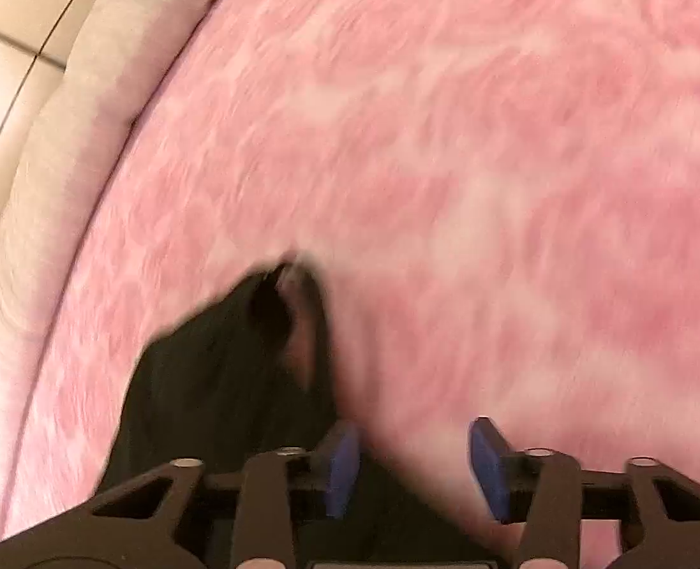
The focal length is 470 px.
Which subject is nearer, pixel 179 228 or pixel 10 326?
pixel 179 228

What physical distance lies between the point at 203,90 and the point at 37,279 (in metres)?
0.50

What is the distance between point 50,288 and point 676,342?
2.944 feet

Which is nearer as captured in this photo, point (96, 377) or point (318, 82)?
point (318, 82)

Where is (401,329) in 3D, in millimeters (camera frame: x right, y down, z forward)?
(23, 20, 214)

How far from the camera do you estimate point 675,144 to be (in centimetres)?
14.5

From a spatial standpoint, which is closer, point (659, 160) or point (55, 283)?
point (659, 160)

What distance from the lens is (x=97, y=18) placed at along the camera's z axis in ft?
2.11

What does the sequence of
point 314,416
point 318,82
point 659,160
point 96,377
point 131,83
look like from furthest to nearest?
point 131,83
point 96,377
point 318,82
point 314,416
point 659,160

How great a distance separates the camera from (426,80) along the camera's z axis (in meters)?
0.25

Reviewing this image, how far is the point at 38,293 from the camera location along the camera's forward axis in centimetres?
73.2

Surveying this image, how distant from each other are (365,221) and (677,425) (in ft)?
0.59

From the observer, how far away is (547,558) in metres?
0.05

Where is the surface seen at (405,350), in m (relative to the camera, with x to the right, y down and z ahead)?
(0.025, 0.029, 0.209)

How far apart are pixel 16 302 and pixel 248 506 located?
87.9cm

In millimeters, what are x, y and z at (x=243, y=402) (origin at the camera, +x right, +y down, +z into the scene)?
(-51, 54, 214)

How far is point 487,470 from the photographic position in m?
0.10

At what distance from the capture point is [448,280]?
8.03 inches

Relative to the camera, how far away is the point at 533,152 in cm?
19.2

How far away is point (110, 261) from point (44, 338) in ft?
1.09

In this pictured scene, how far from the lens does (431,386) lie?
19.4 cm

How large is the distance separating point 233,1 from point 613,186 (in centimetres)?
57.5

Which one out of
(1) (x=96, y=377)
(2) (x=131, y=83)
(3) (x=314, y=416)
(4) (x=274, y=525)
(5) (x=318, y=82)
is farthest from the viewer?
(2) (x=131, y=83)
